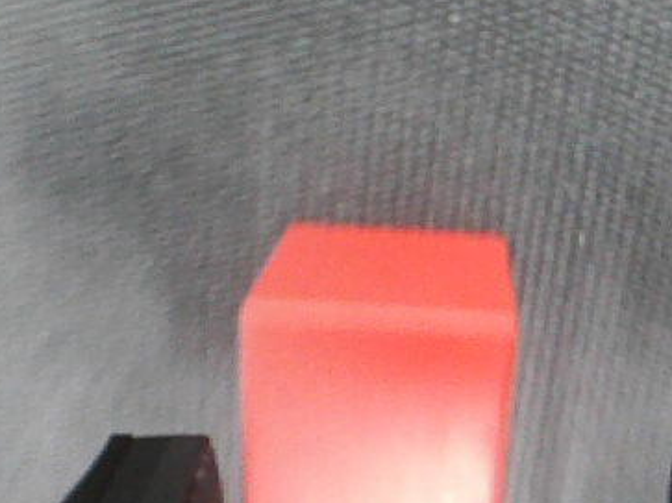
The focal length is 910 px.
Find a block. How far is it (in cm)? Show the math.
Position in the image: (376, 396)
Edges: (239, 384), (509, 400)
Size in pixels = √((509 - 239)² + (400 - 384)²) = 270 px
True size ≈ 3.1 cm
Distance = focal length × true size / size in pixels = 910 × 3.1 / 270 = 10.4 cm
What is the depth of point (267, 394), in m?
0.106
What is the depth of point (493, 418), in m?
0.106
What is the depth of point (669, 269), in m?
0.134
